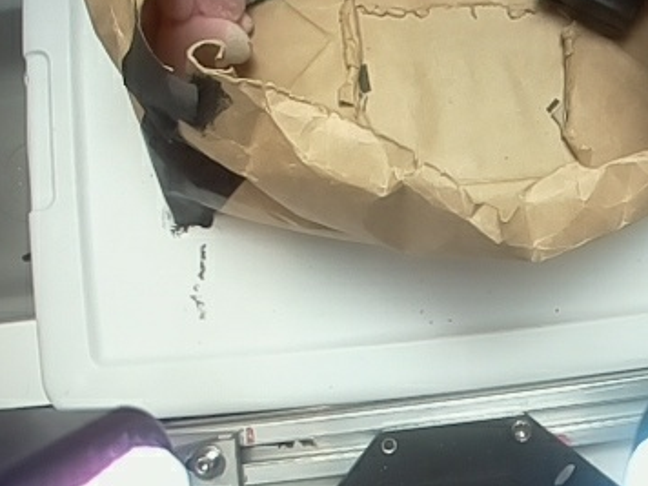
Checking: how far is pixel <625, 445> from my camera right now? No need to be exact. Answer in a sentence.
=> It's roughly 28 centimeters from the lens.
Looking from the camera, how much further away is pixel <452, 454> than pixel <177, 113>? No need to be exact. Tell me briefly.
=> By about 8 centimeters.
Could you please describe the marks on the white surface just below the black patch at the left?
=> There are small, irregular black smudges running down in a rough line.
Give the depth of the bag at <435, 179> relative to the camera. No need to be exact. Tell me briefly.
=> Depth: 17 centimeters.
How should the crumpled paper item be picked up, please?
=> Gently pinch its rim, avoiding tears.
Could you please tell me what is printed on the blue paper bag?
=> The bag is brown, with no visible print.
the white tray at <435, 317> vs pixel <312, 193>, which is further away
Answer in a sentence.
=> The white tray at <435, 317> is farther.
